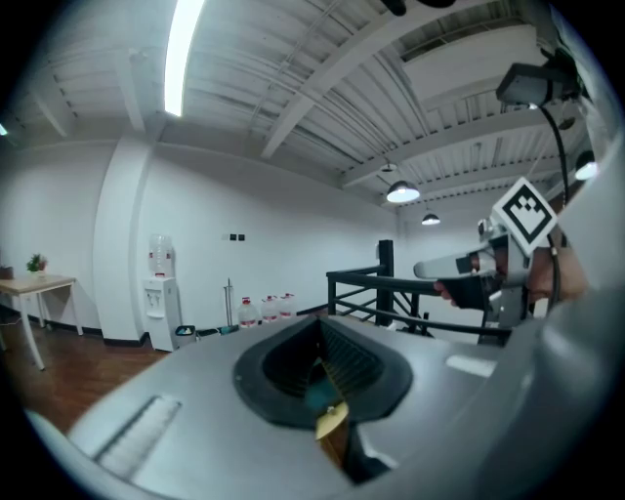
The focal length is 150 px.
Looking at this photo, what's the depth of point <185, 227>?
=> 1.42 m
Tell me how far into the scene point <286, 119> sits, measured from the camera.
=> 1.29 m
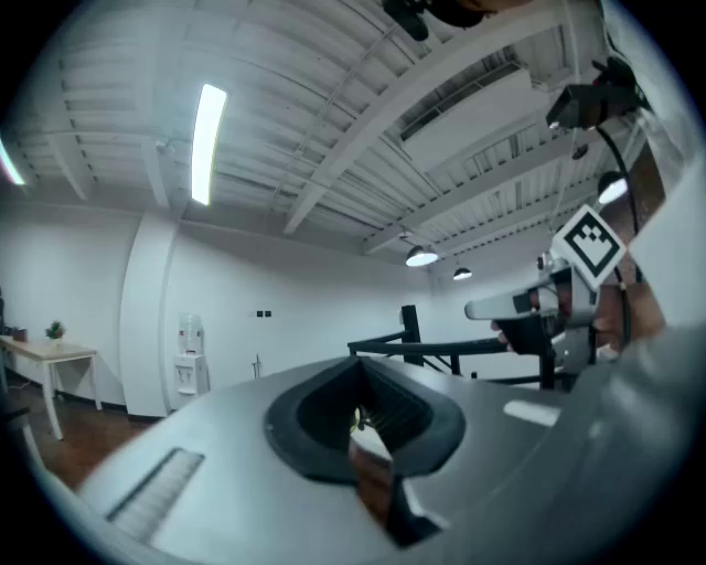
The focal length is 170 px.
Looking at this photo, what's the depth of point <428, 228>?
=> 3.32 m
Tell me how far into the scene point <356, 265> sits, measured from the camera.
=> 3.43 m
